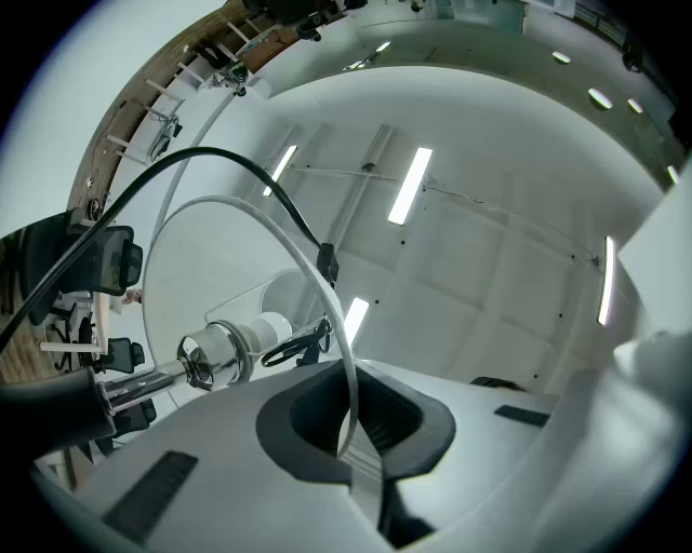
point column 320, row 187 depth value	3.11 m
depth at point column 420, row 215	2.52 m
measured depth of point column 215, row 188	2.95 m
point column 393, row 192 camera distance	2.68 m
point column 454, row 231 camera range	2.32 m
